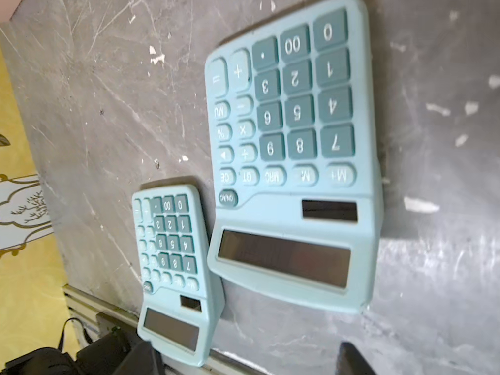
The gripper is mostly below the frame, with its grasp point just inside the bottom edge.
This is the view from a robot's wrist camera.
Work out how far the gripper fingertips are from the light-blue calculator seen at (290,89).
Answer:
13.3 centimeters
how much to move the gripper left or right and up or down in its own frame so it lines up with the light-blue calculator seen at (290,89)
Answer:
2.8 centimeters to the right / 4.2 centimeters up
